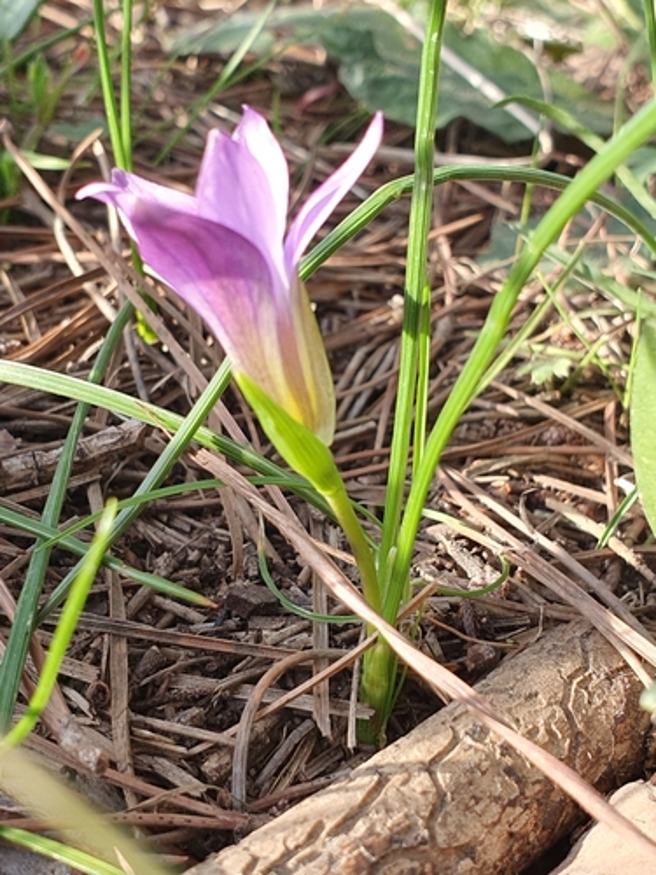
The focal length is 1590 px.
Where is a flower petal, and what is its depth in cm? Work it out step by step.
Location: (238, 305)
Edge pixels: (109, 186), (333, 431)
Size in pixels = sqrt((333 - 109)**2 + (431 - 186)**2) = 332 px
True size ~ 2.8 cm
Distance from the camera = focal length * true size / size in pixels = 1590 * 2.8 / 332 = 13.4 cm
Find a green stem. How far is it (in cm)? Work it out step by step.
Location: (355, 543)
Edge pixels: (336, 469), (380, 609)
Size in pixels = sqrt((380 - 336)**2 + (609 - 469)**2) = 147 px
True size ~ 1.3 cm
Distance from the camera = focal length * true size / size in pixels = 1590 * 1.3 / 147 = 14.1 cm
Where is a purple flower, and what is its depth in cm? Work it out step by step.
Location: (245, 258)
Edge pixels: (210, 132), (322, 440)
Size in pixels = sqrt((322 - 210)**2 + (440 - 132)**2) = 328 px
True size ~ 2.7 cm
Distance from the camera = focal length * true size / size in pixels = 1590 * 2.7 / 328 = 13.1 cm
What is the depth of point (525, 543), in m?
0.178
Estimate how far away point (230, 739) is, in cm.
15.5
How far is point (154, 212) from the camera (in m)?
0.126
